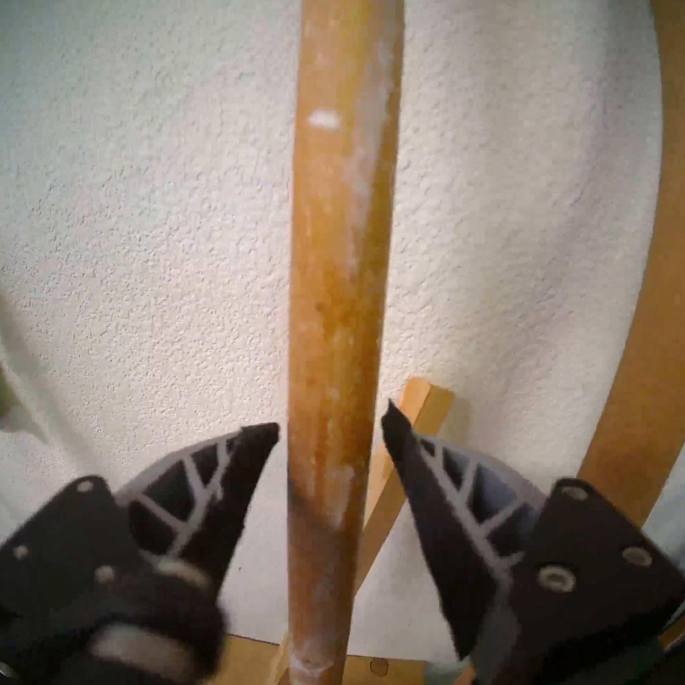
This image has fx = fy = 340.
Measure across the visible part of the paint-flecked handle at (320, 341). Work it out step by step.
Actual size ≈ 2.4 cm
Edges: (288, 340), (381, 345)
Size in the image = √((381 − 288)² + (345 − 340)²) = 93 px
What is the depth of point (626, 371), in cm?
9.6
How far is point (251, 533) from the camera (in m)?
0.29
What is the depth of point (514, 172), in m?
0.14
